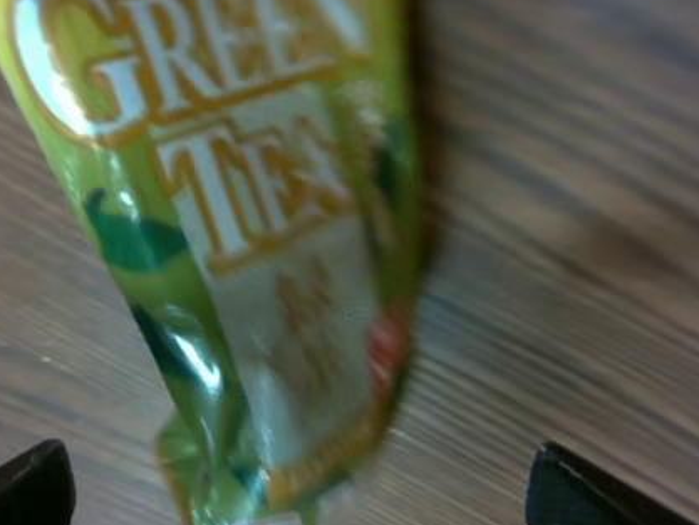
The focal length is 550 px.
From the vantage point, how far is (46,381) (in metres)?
0.170

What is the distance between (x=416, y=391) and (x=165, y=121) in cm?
9.6

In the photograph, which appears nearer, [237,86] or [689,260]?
[237,86]

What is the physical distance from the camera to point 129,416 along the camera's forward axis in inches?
6.68

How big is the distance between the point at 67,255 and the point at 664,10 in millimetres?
143

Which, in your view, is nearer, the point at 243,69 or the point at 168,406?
the point at 243,69

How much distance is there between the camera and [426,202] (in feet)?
0.384

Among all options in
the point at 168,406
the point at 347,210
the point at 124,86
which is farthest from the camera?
the point at 168,406

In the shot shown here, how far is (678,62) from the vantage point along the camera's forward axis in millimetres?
98

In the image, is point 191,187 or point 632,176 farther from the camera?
point 632,176

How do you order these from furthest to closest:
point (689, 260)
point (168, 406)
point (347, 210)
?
point (168, 406), point (689, 260), point (347, 210)

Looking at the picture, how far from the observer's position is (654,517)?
69mm

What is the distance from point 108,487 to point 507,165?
17.7 centimetres

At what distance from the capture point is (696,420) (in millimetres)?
131

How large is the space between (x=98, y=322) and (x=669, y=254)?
14.3 cm

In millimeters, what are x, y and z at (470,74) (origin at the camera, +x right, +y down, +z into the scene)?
(22, -35, 104)

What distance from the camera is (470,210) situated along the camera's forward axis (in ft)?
0.382

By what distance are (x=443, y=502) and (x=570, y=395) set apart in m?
0.053

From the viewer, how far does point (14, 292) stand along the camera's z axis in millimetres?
153

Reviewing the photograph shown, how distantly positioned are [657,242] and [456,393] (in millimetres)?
57

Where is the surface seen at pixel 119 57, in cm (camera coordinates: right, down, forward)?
(-3.1, -2.8, 7.1)

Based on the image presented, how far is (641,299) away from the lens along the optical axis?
0.119m

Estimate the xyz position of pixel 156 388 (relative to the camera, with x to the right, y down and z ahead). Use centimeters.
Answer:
(-5.9, 3.9, 16.1)
